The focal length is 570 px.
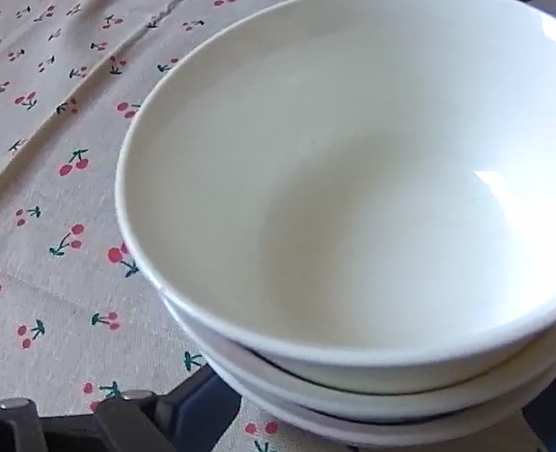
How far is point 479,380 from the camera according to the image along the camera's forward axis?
8.5 centimetres

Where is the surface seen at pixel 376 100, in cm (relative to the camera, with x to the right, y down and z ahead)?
(2.6, -3.4, 14.7)

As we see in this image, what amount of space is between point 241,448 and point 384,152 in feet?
0.316

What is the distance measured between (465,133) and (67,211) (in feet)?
0.552

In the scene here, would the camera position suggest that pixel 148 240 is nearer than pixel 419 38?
Yes

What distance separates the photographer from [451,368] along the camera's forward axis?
0.080m

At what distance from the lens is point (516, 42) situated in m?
0.125

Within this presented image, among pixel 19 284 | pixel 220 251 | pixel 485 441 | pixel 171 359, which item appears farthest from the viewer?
pixel 19 284

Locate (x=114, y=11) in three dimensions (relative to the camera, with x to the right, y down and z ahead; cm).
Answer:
(-11.2, -13.9, 34.4)

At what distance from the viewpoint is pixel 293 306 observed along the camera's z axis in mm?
133

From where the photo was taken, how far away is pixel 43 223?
0.751ft

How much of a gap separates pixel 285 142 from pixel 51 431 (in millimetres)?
90

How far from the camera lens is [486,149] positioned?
0.139m

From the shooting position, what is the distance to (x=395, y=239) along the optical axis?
139mm

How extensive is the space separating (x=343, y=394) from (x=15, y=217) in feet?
0.638

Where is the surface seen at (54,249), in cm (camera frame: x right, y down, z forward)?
(-9.2, 0.9, 21.9)

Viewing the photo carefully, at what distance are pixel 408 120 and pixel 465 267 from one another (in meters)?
0.043

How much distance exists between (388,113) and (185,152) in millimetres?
56

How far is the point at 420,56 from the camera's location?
140 millimetres

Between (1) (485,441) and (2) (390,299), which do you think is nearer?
(2) (390,299)

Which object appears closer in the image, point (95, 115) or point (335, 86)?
point (335, 86)

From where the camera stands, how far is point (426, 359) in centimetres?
7.5

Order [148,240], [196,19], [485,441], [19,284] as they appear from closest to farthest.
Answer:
[148,240]
[485,441]
[19,284]
[196,19]
